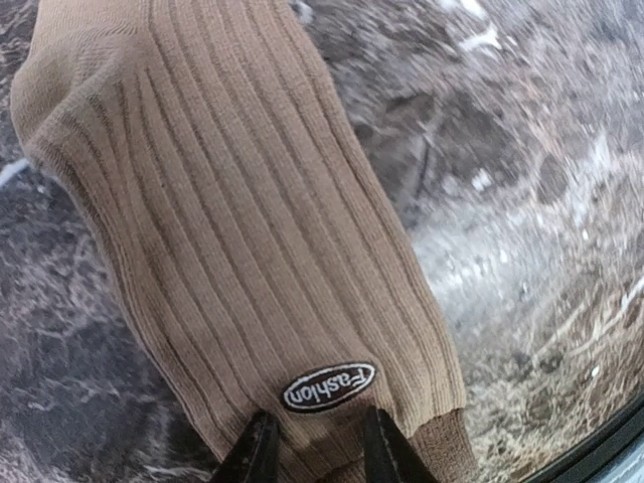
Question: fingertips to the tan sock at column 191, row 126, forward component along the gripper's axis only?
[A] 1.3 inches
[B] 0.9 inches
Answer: B

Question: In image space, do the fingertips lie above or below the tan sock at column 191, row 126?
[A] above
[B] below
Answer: B

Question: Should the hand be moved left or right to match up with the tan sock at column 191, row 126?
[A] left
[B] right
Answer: A

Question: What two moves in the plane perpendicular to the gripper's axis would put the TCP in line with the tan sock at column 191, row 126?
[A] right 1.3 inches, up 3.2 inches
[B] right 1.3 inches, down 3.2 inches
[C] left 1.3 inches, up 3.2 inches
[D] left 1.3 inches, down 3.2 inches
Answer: C

